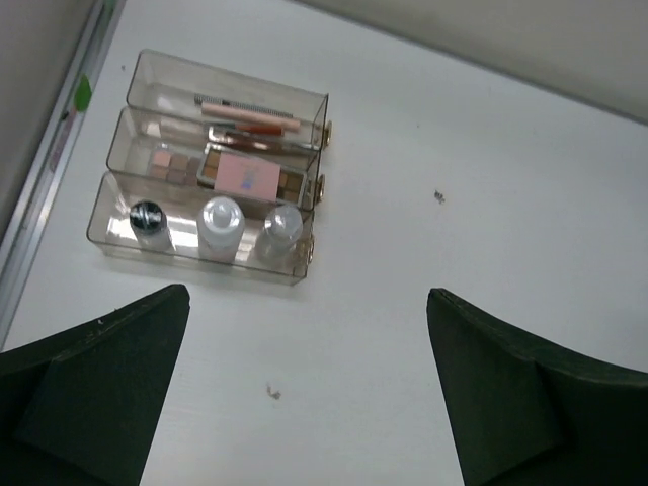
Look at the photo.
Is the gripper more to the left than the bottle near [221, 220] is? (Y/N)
N.
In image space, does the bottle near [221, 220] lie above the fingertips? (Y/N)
Y.
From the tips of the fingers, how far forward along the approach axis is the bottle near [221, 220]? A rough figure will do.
152 millimetres.
